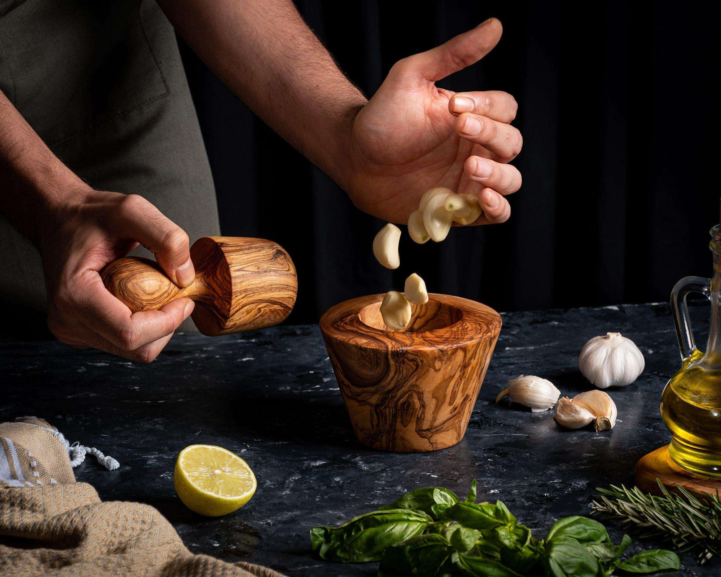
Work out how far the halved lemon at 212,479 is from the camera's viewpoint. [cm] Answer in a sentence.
In this image, the depth of the halved lemon at 212,479 is roughly 79.3 cm.
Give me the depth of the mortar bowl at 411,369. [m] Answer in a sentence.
The mortar bowl at 411,369 lies at roughly 0.846 m from the camera.
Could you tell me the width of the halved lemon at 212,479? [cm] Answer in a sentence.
To grasp the halved lemon at 212,479, the gripper must open about 5.9 cm.
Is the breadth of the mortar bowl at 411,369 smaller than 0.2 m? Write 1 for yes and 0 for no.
1
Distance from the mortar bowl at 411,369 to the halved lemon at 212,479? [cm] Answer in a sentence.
Measured point to point, the halved lemon at 212,479 and the mortar bowl at 411,369 are 16.9 cm apart.
